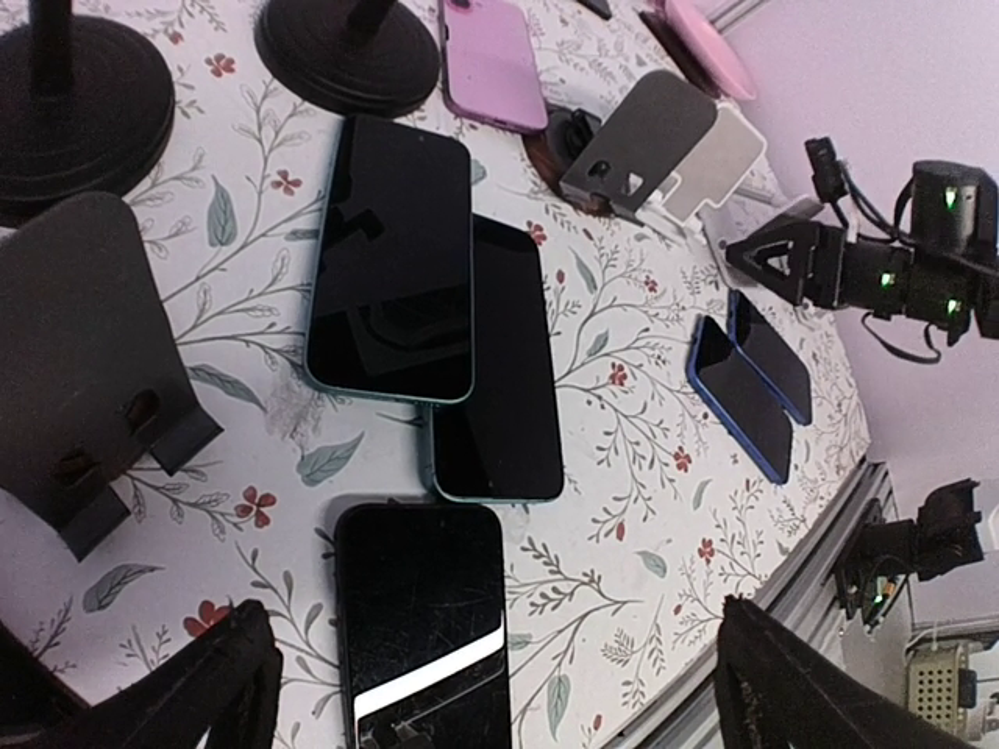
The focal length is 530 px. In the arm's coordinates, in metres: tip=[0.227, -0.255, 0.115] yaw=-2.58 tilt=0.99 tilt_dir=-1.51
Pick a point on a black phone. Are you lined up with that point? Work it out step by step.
Black phone: at (422, 604)
Where the gripper would land if lowered vertically: (320, 598)
Error right in the picture ~ 0.037 m
Error up in the picture ~ -0.001 m
Picture right, in the arm's axes = (cos(yaw), sin(yaw)) = (cos(-2.58), sin(-2.58)) = (-0.846, -0.533)
Picture up, in the arm's axes = (-sin(yaw), cos(yaw)) = (0.533, -0.846)
Move = error right * picture right + error up * picture up = 0.037 * (-0.846, -0.533) + (-0.001) * (0.533, -0.846) = (-0.032, -0.019) m
New position = tip + move = (0.227, -0.255) + (-0.032, -0.019) = (0.195, -0.274) m
Distance to move = sqrt((-0.032)**2 + (-0.019)**2) = 0.037 m
Lined up (within 0.02 m)? 0.037 >= 0.02, so no
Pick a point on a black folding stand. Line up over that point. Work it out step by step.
Black folding stand: at (95, 386)
Where the gripper would land if lowered vertically: (320, 598)
Error right in the picture ~ -0.085 m
Error up in the picture ~ 0.052 m
Picture right, in the arm's axes = (cos(yaw), sin(yaw)) = (cos(-2.58), sin(-2.58)) = (-0.846, -0.533)
Picture up, in the arm's axes = (-sin(yaw), cos(yaw)) = (0.533, -0.846)
Move = error right * picture right + error up * picture up = -0.085 * (-0.846, -0.533) + 0.052 * (0.533, -0.846) = (0.100, 0.001) m
New position = tip + move = (0.227, -0.255) + (0.100, 0.001) = (0.327, -0.254) m
Distance to move = sqrt(0.100**2 + 0.001**2) = 0.100 m
Already lined up (within 0.02 m)? 0.100 >= 0.02, so no
